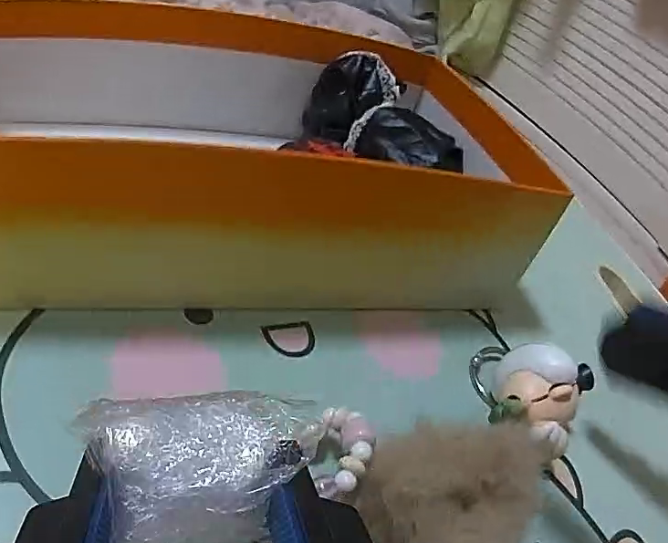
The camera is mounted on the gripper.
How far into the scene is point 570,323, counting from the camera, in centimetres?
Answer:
28.4 centimetres
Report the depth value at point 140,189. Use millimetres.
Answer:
154 millimetres
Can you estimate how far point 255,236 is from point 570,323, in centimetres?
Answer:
18.8 centimetres
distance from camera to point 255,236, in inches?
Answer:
7.2 inches
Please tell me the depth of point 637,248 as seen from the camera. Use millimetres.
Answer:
833 millimetres
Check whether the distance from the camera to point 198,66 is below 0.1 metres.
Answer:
no
